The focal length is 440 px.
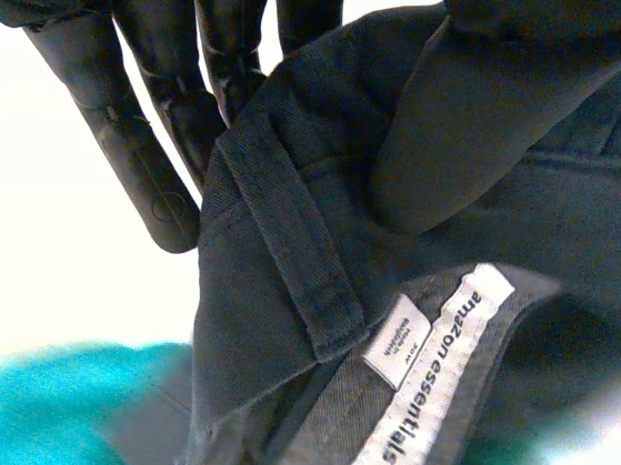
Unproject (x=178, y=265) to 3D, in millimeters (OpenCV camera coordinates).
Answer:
(-205, 52, 667)

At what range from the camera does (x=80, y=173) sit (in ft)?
1.96

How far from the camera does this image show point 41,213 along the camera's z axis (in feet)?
1.91

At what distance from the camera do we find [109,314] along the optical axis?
2.078 feet

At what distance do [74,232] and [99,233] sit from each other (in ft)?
0.10

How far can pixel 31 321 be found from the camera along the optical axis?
59.2cm

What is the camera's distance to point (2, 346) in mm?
581

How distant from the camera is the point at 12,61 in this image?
0.55 metres

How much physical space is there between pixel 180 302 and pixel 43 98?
0.33 meters

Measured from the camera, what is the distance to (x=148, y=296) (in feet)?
2.14

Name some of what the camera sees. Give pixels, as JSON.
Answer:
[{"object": "white label", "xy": [440, 387]}, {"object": "waistband", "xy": [283, 252]}]

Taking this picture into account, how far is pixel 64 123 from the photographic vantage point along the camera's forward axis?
0.58 meters

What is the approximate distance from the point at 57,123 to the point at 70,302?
0.25 meters

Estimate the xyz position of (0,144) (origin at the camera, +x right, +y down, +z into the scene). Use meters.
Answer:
(-0.406, -0.115, 0.555)
